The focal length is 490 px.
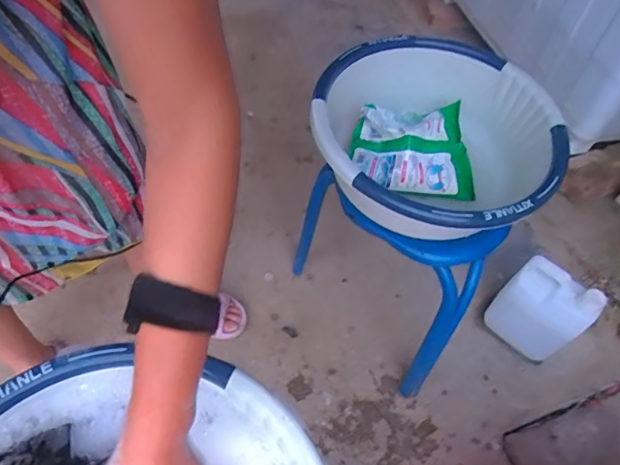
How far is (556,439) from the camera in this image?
3.229ft

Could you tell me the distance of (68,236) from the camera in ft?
2.375

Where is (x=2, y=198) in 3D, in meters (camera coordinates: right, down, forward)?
(-0.371, -0.041, 0.590)

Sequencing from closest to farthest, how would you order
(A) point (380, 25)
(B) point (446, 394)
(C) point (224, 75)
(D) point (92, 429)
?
(C) point (224, 75) < (D) point (92, 429) < (B) point (446, 394) < (A) point (380, 25)

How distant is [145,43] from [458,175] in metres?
0.565

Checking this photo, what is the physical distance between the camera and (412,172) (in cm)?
70.9

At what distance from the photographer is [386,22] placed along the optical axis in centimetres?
172.5

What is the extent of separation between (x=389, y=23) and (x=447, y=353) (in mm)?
1202

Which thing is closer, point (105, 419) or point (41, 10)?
point (105, 419)

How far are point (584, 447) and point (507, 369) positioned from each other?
20.1 centimetres

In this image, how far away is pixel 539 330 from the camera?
0.947 metres

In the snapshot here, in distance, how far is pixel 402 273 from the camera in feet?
3.710

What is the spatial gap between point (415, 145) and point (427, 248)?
0.153m

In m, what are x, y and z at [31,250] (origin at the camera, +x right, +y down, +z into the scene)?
(-0.398, 0.025, 0.697)

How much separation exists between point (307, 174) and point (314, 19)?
887 mm

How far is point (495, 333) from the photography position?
1.075m

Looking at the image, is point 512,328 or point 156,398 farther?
point 512,328

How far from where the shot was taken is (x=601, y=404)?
101.7cm

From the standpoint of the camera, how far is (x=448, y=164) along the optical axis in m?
0.726

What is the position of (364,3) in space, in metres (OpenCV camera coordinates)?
(0.209, -0.870, 1.856)

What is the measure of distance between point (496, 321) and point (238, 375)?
0.768 meters

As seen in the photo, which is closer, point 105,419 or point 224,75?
point 224,75

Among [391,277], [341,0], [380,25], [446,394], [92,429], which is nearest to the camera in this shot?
[92,429]
